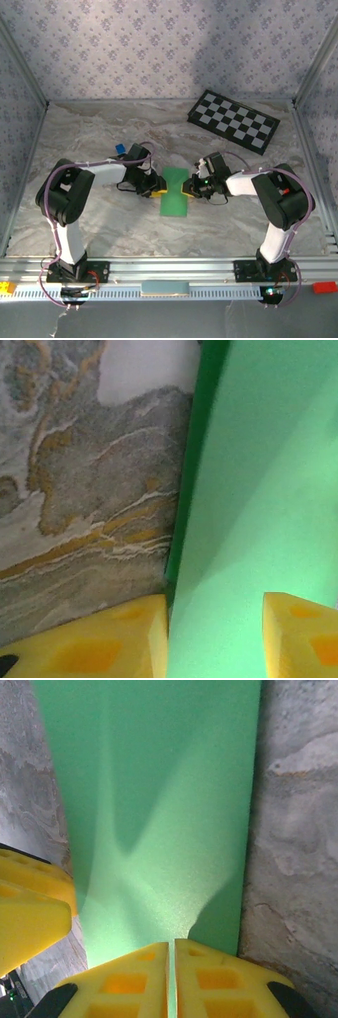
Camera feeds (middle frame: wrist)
Input: The sheet located at (321, 379) within 30 mm of the fingers' ends?
Output: no
